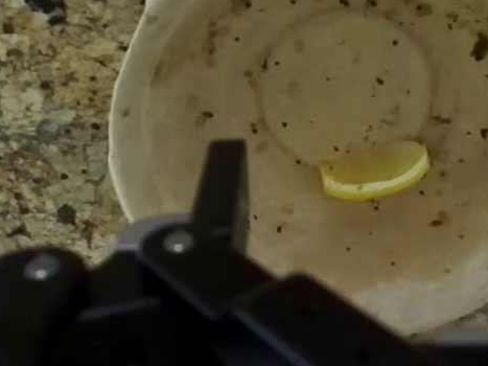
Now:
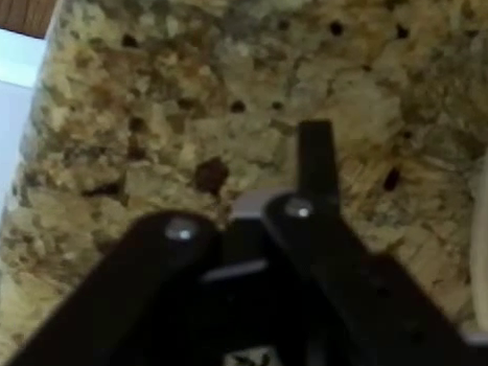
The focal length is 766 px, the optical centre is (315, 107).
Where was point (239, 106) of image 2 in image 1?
[65, 175]
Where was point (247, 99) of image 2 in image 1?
[67, 172]
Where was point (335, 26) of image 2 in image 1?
[95, 125]
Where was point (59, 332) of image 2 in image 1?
on the gripper
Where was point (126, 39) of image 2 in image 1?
out of view
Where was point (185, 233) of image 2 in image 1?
on the gripper
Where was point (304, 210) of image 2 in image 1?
on the gripper
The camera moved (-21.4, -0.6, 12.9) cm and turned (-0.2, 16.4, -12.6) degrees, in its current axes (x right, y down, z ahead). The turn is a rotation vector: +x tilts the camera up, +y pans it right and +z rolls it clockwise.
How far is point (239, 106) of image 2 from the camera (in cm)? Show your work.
Same point in image 1: (65, 175)
Lens distortion: small
With the camera's turn undone = (65, 175) rotated by (0.2, -16.4, 12.6) degrees = (-220, 91)
Parallax in x = -220 − 239 = -459 px
Pixels from centre = -220 − 315 = -535 px
Depth = (focal length × move right − pixels from centre × move ahead) / parallax = (766 × (-21.4) − (-535) × 12.9) / (-459) = (-16392.4 − (-6901.5)) / (-459) = -9490.9 / (-459) = 20.7 cm
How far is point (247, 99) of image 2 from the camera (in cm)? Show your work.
Same point in image 1: (67, 172)
Lens distortion: small
With the camera's turn undone = (67, 172) rotated by (0.2, -16.4, 12.6) degrees = (-216, 88)
Parallax in x = -216 − 247 = -463 px
Pixels from centre = -216 − 315 = -531 px
Depth = (focal length × move right − pixels from centre × move ahead) / parallax = (766 × (-21.4) − (-531) × 12.9) / (-463) = (-16392.4 − (-6849.9)) / (-463) = -9542.5 / (-463) = 20.6 cm
